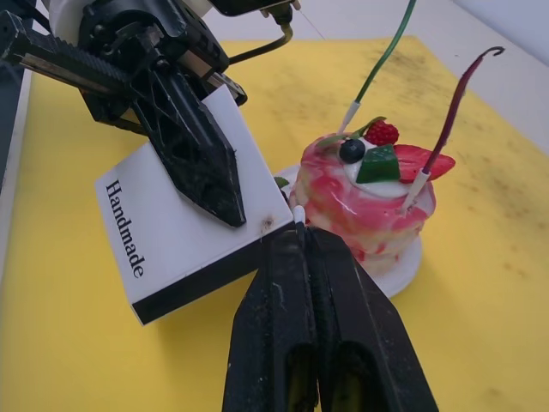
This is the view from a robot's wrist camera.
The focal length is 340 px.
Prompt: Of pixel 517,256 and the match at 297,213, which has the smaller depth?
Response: match at 297,213

